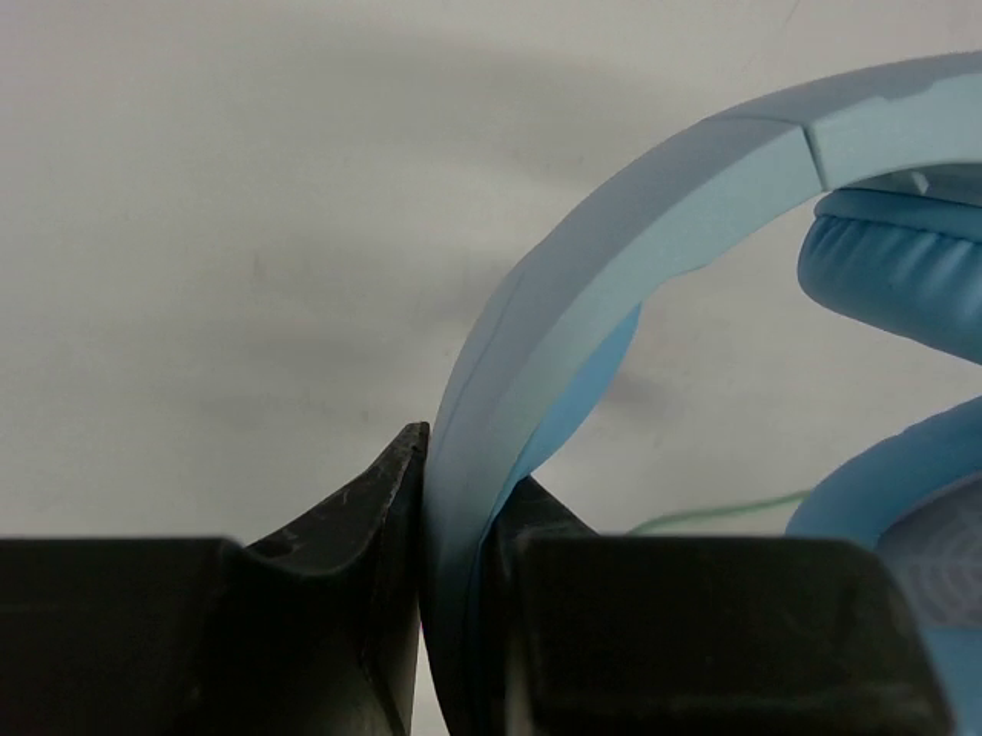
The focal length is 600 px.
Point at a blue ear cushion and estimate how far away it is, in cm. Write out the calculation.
Pixel: (892, 261)
Edge pixels: (886, 331), (910, 195)
Span in pixels = √((910 - 886)² + (331 - 195)²) = 138 px
Actual span ≈ 2.3 cm
Depth = focal length × actual span / span in pixels = 600 × 2.3 / 138 = 10.0 cm
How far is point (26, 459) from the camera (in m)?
0.299
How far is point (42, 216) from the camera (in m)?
0.297
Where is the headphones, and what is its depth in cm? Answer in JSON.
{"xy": [881, 137], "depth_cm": 7.7}
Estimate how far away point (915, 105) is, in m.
0.076
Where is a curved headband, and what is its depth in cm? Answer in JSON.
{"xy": [543, 351], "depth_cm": 8.2}
